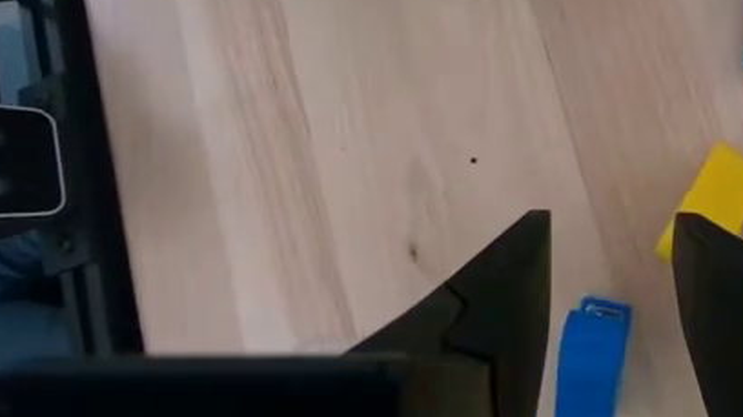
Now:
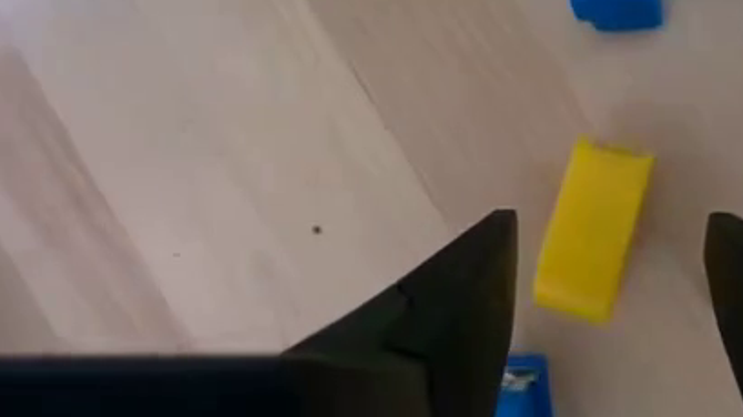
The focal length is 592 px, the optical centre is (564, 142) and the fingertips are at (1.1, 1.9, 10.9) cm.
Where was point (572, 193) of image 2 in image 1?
[706, 179]
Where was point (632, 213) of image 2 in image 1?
out of view
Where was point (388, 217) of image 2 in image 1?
[536, 166]
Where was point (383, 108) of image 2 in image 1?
[560, 81]
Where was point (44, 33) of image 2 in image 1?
out of view
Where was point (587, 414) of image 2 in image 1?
[652, 359]
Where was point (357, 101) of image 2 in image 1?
[540, 70]
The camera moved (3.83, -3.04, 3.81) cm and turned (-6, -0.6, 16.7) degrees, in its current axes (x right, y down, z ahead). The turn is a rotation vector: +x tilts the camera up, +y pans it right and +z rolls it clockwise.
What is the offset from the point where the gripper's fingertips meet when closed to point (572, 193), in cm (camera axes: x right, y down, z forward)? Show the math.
Match in image 1: (706, 179)
Lens distortion: small
With the camera's turn undone = (706, 179) rotated by (6, 0.6, -16.7) degrees = (709, 74)
Shift in x = 709 - 572 = 137 px
Pixels from centre = 709 - 564 = 145 px
Depth = (focal length × move right - pixels from centre × move ahead) / shift = (592 × 3.83 - 145 × 3.81) / 137 = (2267.36 - 552.45) / 137 = 1714.91 / 137 = 12.5 cm
Right of the camera = (x - centre x) × depth / focal length = (572 - 564) × 12.5 / 592 = 0.2 cm
Down from the camera = (y - centre y) × depth / focal length = (193 - 142) × 12.5 / 592 = 1.1 cm
From the fingertips = (right, down, depth) - fingertips = (0.2, 1.1, 12.5) - (1.1, 1.9, 10.9) = (-0.9, -0.8, 1.6) cm
If I closed now, would that point be between the fingertips? no
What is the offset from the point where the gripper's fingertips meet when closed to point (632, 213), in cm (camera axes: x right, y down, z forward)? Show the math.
Match in image 1: out of view, so can't triangulate
Depth ≈ 12.2 cm
Right of the camera = (x - centre x) × depth / focal length = (632 - 564) × 12.2 / 592 = 1.4 cm
Down from the camera = (y - centre y) × depth / focal length = (213 - 142) × 12.2 / 592 = 1.5 cm
From the fingertips = (right, down, depth) - fingertips = (1.4, 1.5, 12.2) - (1.1, 1.9, 10.9) = (0.3, -0.4, 1.3) cm
If I closed now, would that point be between the fingertips? maybe
